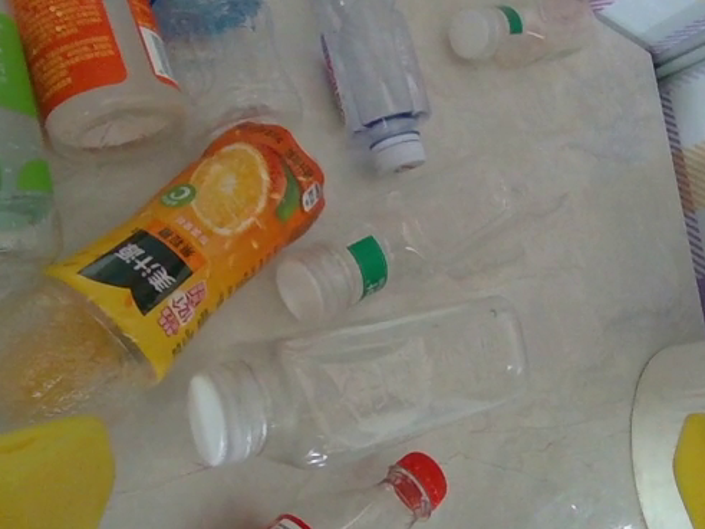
[request] If the photo were rotated 90 degrees clockwise, would the red-capped bottle at column 368, row 518 appear above or below the orange-and-white labelled bottle at column 81, row 22?
[reply] Below.
[request] Imagine arms parked at each side of the frame. Which arm, right or left, would need to stretch more to reach the orange-and-white labelled bottle at column 81, row 22?
[reply] Right.
[request] If this image were mirrored left-to-right, would the red-capped bottle at column 368, row 518 then be to the right or left of the yellow label at column 152, row 266?
[reply] Left.
[request] To slip past the yellow label at column 152, row 266 without contact, should the gripper travel along the left or right part of the frame?
[reply] Right.
[request] If the items were listed from top to bottom as they appear in the image, would the yellow label at column 152, row 266 come before the red-capped bottle at column 368, row 518?
[reply] Yes.
[request] After a horizontal flip of this photo, the gripper would be on which side of the white cap at column 221, row 416: right or left?
[reply] Left.
